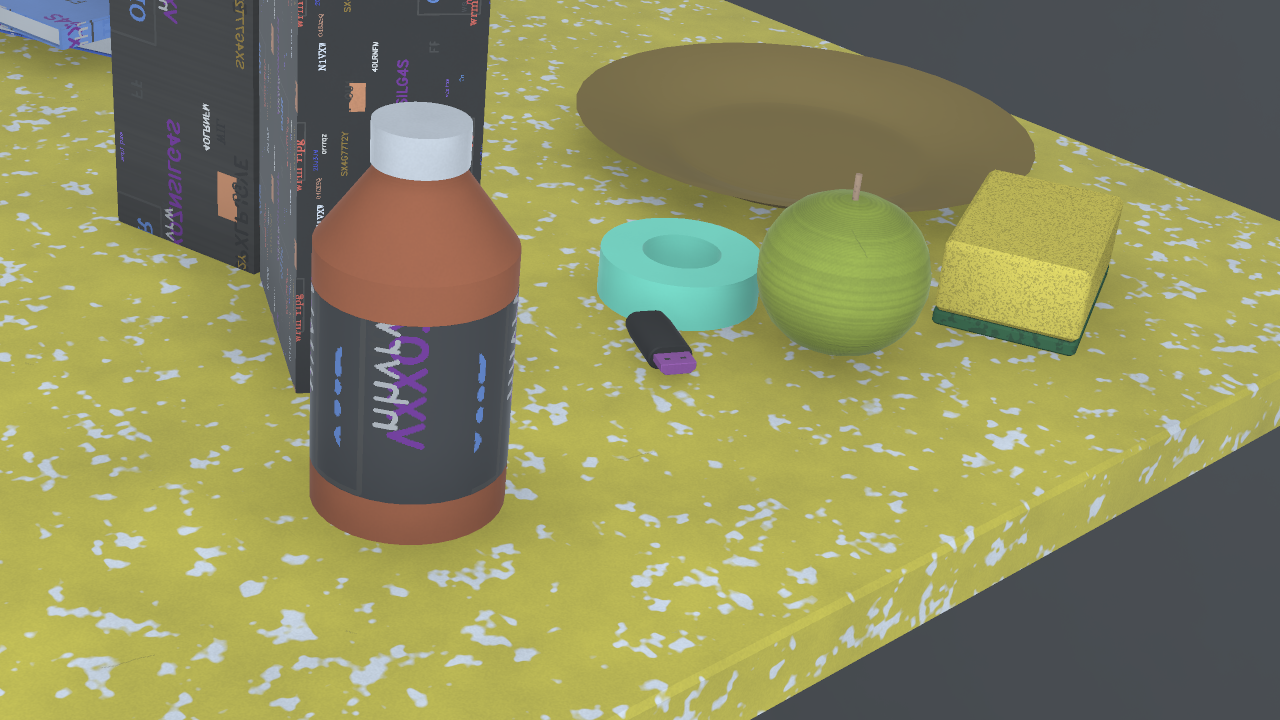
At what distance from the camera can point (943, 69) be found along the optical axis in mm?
1320

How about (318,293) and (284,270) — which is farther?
(284,270)

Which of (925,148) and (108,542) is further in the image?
(925,148)

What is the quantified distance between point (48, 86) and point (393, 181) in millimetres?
416

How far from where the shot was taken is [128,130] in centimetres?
75.2

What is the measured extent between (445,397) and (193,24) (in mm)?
229

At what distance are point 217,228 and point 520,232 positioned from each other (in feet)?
0.426

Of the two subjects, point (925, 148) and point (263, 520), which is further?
point (925, 148)

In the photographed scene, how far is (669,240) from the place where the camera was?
0.769m

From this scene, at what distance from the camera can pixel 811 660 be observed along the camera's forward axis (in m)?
0.583

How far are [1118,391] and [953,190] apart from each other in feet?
0.542

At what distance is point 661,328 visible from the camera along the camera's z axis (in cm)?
71.4

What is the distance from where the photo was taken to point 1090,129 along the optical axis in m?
1.244

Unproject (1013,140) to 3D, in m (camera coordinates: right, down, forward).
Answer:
(0.179, -0.105, 0.905)

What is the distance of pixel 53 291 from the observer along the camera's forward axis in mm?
716

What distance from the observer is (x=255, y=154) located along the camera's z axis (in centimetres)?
72.0

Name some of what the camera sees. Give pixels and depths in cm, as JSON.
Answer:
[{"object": "plate", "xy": [801, 124], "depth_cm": 93.7}]

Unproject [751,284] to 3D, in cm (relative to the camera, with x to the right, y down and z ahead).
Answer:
(4.4, -3.0, 74.2)
